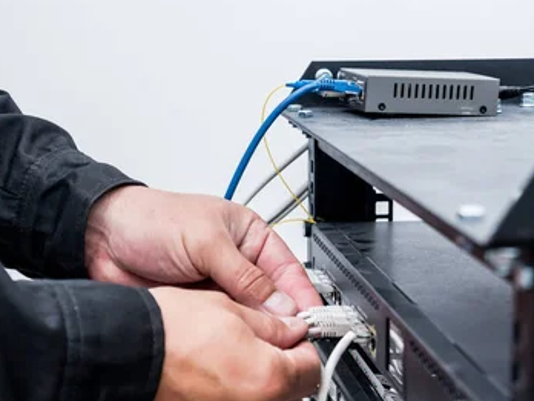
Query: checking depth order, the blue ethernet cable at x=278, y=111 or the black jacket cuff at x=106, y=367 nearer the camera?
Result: The black jacket cuff.
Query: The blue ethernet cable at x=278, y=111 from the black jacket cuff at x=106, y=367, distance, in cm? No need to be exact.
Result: Approx. 37 cm.
